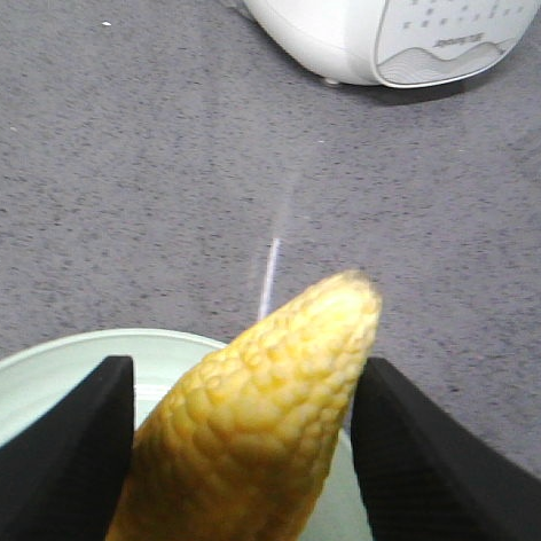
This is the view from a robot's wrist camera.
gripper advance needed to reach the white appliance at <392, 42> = 31.1 centimeters
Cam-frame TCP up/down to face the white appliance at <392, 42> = Up
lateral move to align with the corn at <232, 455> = 0.3 centimeters left
